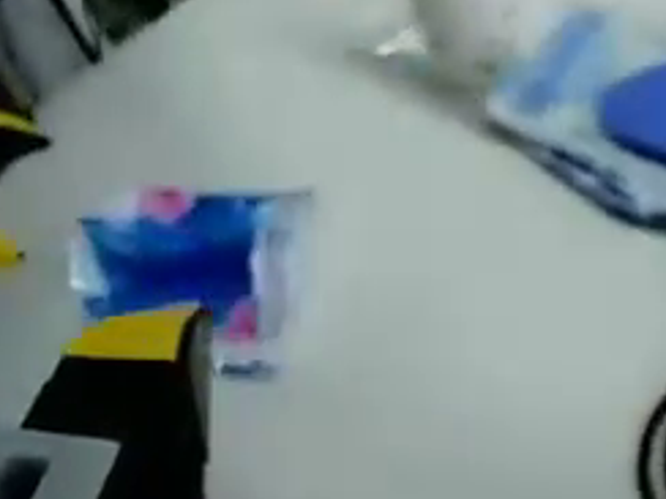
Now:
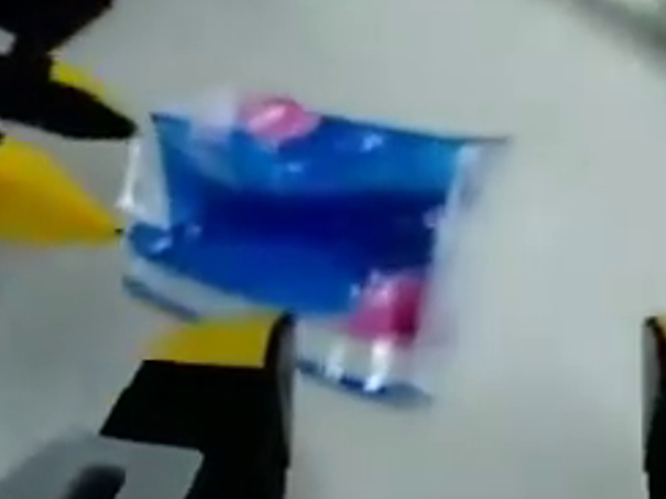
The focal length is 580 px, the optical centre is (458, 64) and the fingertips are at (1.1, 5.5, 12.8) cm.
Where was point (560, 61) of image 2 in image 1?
[359, 119]
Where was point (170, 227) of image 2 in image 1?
[107, 295]
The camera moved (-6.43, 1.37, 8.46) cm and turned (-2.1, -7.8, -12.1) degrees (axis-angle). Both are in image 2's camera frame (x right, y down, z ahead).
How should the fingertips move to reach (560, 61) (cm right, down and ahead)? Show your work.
Same point in image 1: (359, 119)
Lens distortion: small
With the camera's turn undone = (359, 119) rotated by (2.1, 7.8, 12.1) degrees = (432, 84)
Disparity in x = 432 − 560 = -128 px
Pixels from centre = 432 − 458 = -26 px
Depth = (focal length × move right − pixels from centre × move ahead) ÷ disparity = (580 × (-6.43) − (-26) × 8.46) ÷ (-128) = (-3729.4 − (-219.96)) ÷ (-128) = -3509.44 ÷ (-128) = 27.4 cm
Right of the camera = (x − centre x) × depth ÷ focal length = (560 − 458) × 27.4 ÷ 580 = 4.8 cm
Down from the camera = (y − centre y) × depth ÷ focal length = (61 − 64) × 27.4 ÷ 580 = -0.1 cm
Offset = (right, down, depth) − fingertips = (4.8, -0.1, 27.4) − (1.1, 5.5, 12.8) = (3.7, -5.6, 14.6) cm
If I closed now, would that point be between the fingertips? no
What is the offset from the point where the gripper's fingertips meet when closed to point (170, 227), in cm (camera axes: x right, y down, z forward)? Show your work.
Same point in image 1: (107, 295)
Lens distortion: too large to triangulate
Depth by eye ≈ 19.2 cm
Right of the camera ≈ -10.8 cm
Down from the camera ≈ 6.1 cm
Offset = (right, down, depth) − fingertips = (-10.8, 6.1, 19.2) − (1.1, 5.5, 12.8) = (-11.9, 0.6, 6.4) cm
If I closed now, would that point be between the fingertips? no
